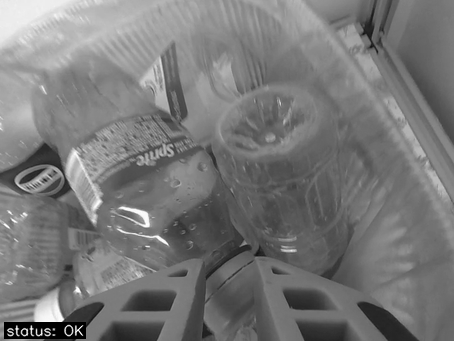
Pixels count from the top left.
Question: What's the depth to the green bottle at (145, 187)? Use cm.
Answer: 10.8 centimetres, roughly.

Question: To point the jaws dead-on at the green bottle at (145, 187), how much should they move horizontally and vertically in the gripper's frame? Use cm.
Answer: The move is 3.2 centimetres left and 1.8 centimetres up.

